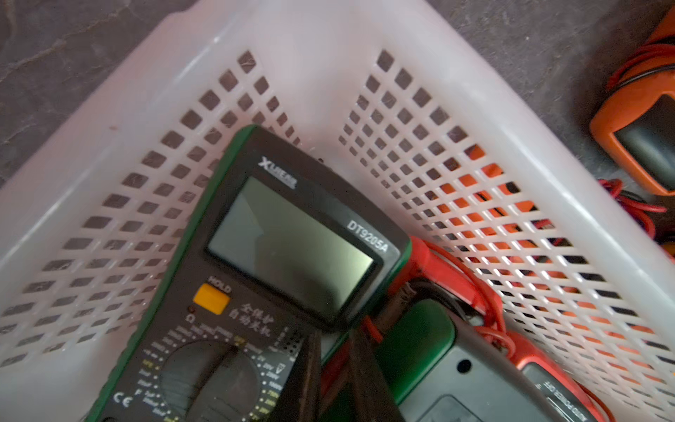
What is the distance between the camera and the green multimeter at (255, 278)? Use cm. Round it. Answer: 10 cm.
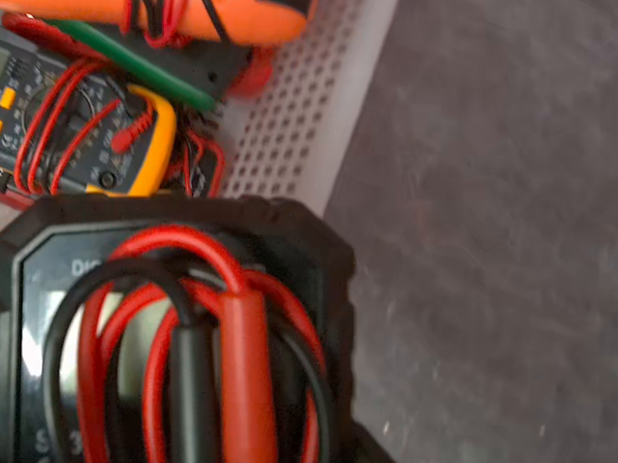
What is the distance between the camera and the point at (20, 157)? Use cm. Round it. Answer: 20 cm.
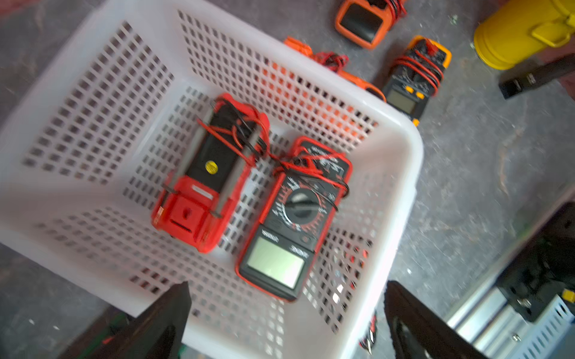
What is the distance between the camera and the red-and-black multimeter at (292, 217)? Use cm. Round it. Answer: 25 cm.
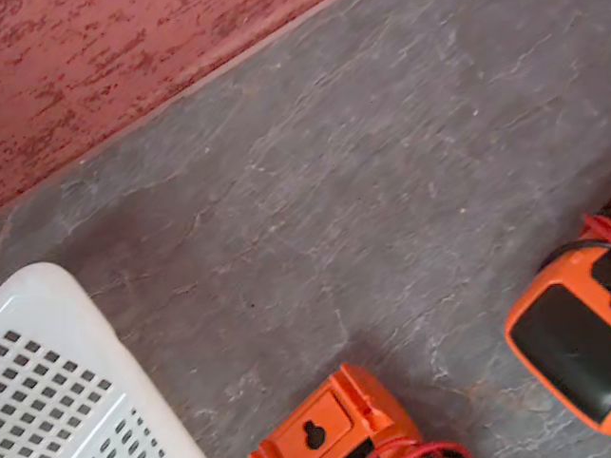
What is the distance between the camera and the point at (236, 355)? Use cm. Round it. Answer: 41 cm.
